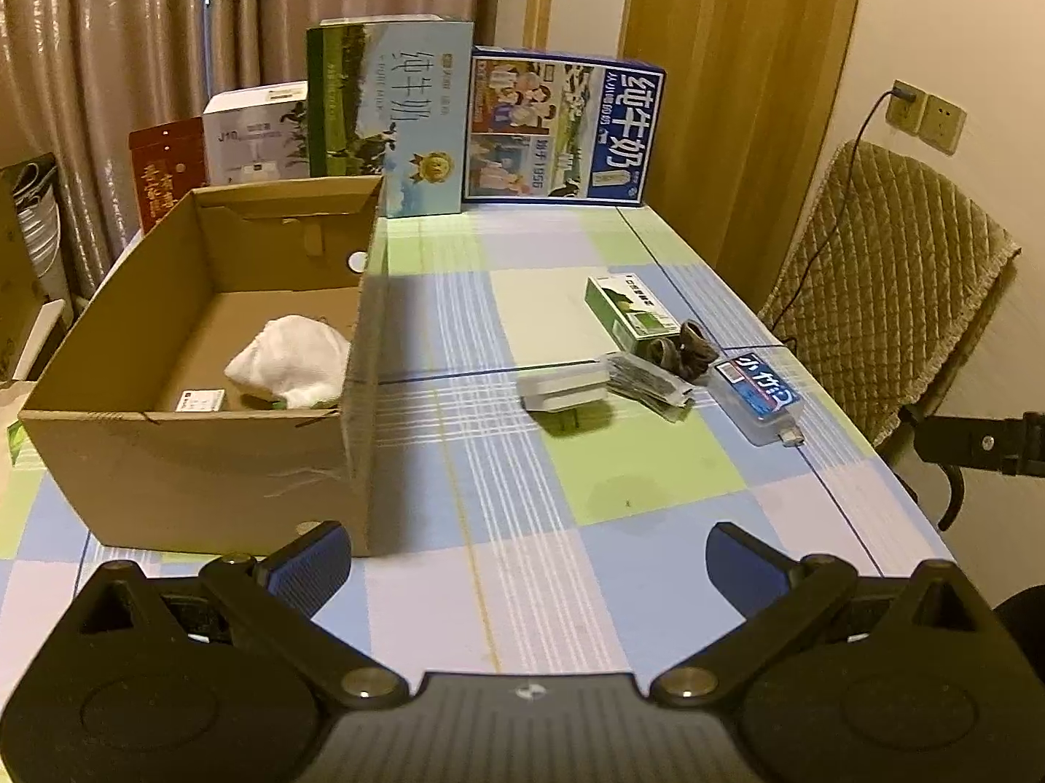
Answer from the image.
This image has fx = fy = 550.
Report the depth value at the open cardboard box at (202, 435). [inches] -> 9.4 in
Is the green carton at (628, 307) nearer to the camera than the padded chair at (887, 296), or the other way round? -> the green carton
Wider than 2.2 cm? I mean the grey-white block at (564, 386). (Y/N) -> Y
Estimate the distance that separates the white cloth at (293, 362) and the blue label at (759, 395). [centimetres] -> 39.1 cm
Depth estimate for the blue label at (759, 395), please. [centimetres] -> 44.5 cm
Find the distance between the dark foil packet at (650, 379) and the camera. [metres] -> 0.465 m
